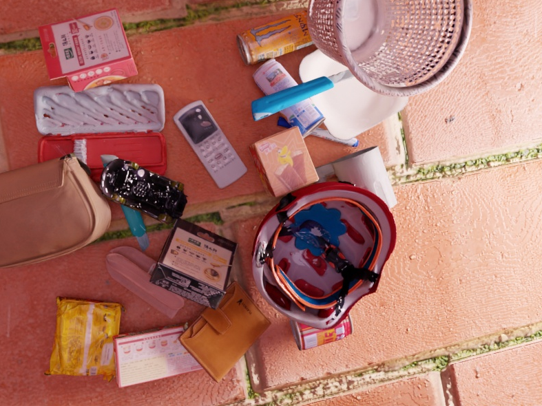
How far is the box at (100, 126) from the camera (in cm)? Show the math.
Opposite edges: (35, 121), (164, 121)
True size across the view ≈ 20.7 cm
Size in pixels = 164 − 35 = 129 px
Focal length ≈ 630 px
Depth = focal length × true size / size in pixels = 630 × 20.7 / 129 = 101.1 cm
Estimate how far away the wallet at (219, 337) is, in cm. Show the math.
Opposite edges: (253, 301), (196, 360)
True size across the view ≈ 13.3 cm
Size in pixels = √((253 − 196)² + (360 − 301)²) = 82 px
Depth = focal length × true size / size in pixels = 630 × 13.3 / 82 = 102.2 cm
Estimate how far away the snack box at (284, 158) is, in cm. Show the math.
Opposite edges: (272, 135), (295, 190)
True size across the view ≈ 9.8 cm
Size in pixels = √((295 − 272)² + (190 − 135)²) = 60 px
Depth = focal length × true size / size in pixels = 630 × 9.8 / 60 = 102.9 cm
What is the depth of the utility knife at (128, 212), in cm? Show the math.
Opposite edges: (107, 154), (145, 250)
True size across the view ≈ 16.5 cm
Size in pixels = √((145 − 107)² + (250 − 154)²) = 103 px
Depth = focal length × true size / size in pixels = 630 × 16.5 / 103 = 100.9 cm
